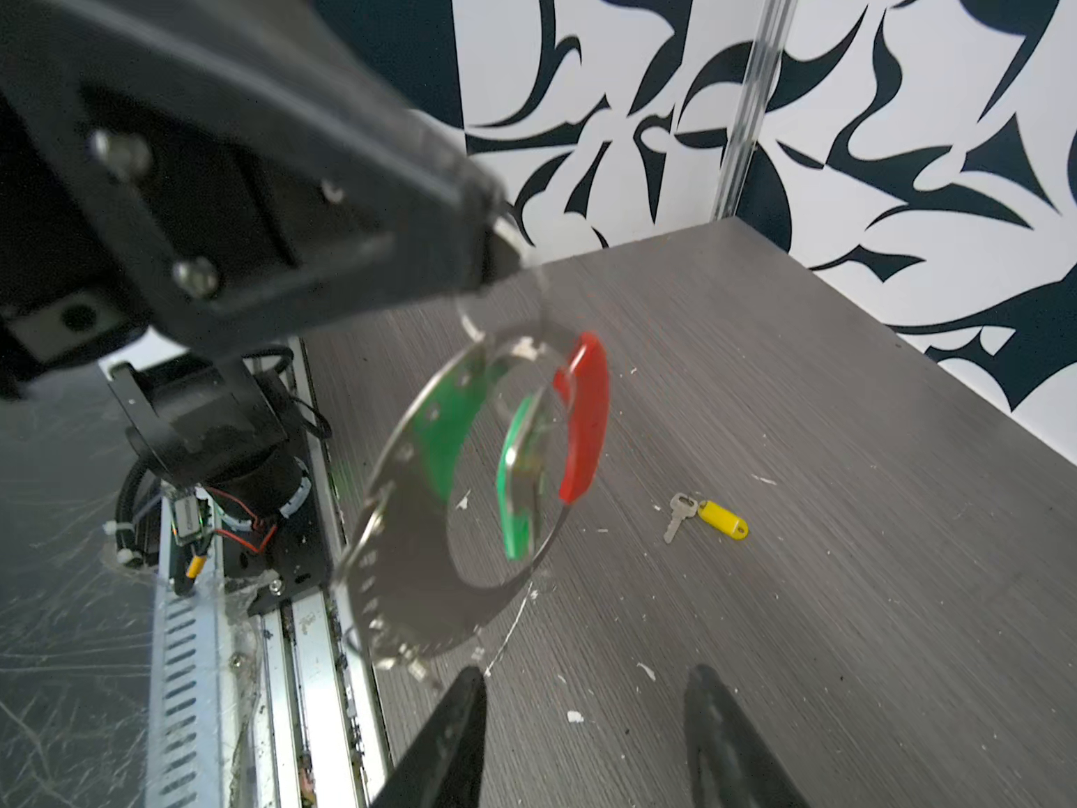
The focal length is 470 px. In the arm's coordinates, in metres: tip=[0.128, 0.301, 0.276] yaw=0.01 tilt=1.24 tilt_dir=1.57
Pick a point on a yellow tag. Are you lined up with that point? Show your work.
Yellow tag: pixel (723, 519)
Going straight down, the gripper lands: below the picture
Gap right in the picture: about 0.136 m
Gap up in the picture: about 0.209 m
Picture right, in the arm's axes = (cos(yaw), sin(yaw)) = (cos(0.01), sin(0.01)) = (1.000, 0.010)
Picture up, in the arm's axes = (-sin(yaw), cos(yaw)) = (-0.010, 1.000)
Move = gap right * picture right + gap up * picture up = 0.136 * (1.000, 0.010) + 0.209 * (-0.010, 1.000) = (0.134, 0.210) m
Target = tip + move = (0.128, 0.301) + (0.134, 0.210) = (0.262, 0.511) m
Length of the move = sqrt(0.134^2 + 0.210^2) = 0.249 m
Lined up (within 0.02 m)? 0.249 >= 0.02, so no
